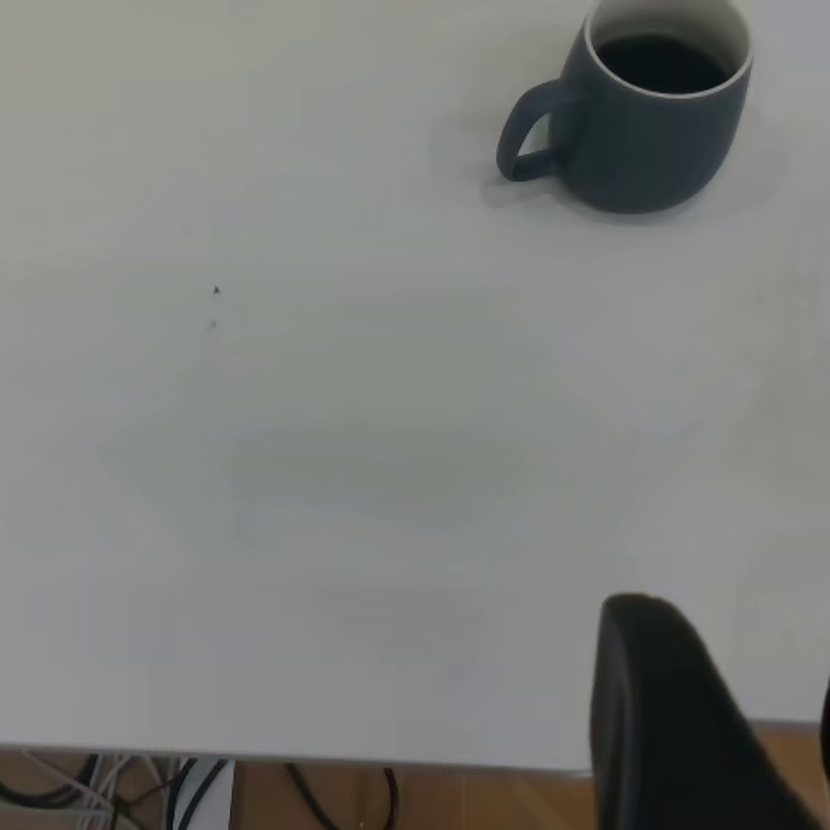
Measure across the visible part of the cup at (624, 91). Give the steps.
Real size ~ 8.9 cm
Edge pixels: (563, 73), (735, 126)
Apparent size = sqrt((735 - 563)**2 + (126 - 73)**2) = 180 px
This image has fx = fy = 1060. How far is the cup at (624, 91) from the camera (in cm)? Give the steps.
Depth = focal length * real size / apparent size = 1060 * 8.9 / 180 = 52.4 cm
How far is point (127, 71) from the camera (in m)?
0.61
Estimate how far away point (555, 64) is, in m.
0.61
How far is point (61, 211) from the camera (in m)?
0.57
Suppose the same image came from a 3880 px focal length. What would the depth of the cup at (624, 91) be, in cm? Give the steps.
Depth = focal length * real size / apparent size = 3880 * 8.9 / 180 = 191.8 cm
